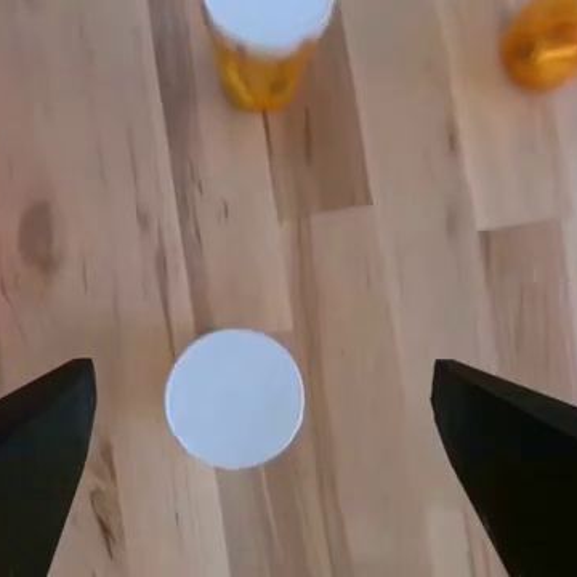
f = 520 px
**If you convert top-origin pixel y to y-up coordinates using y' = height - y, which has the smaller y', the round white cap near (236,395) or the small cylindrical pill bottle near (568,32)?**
the round white cap

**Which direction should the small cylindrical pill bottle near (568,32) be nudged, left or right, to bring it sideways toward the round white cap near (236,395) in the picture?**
left

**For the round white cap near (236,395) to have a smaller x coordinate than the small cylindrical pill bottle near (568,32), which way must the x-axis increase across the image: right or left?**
right

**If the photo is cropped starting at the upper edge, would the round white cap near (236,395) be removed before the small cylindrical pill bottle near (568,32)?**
no

